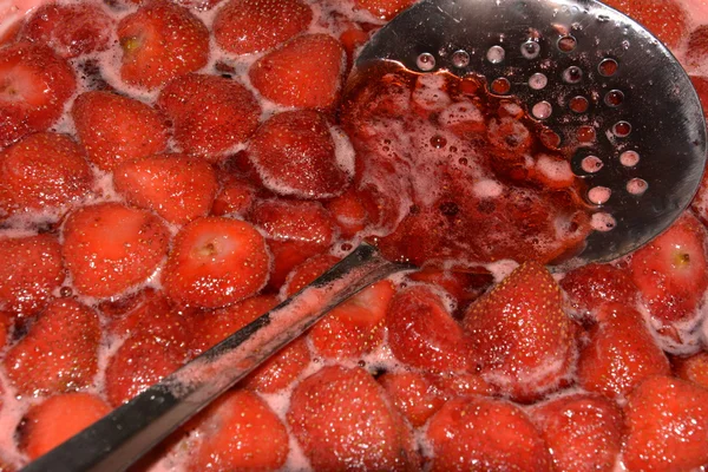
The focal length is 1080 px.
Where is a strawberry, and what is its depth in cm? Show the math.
Position in the image: (522, 334)
Edge pixels: (519, 267), (524, 400)
Size in the image = √((524 − 519)² + (400 − 267)²) = 133 px
True size ≈ 3.6 cm
Distance from the camera = focal length × true size ÷ size in the image = 1080 × 3.6 ÷ 133 = 29.2 cm
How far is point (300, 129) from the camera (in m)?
0.319
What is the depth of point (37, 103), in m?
0.317
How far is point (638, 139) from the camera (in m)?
0.303
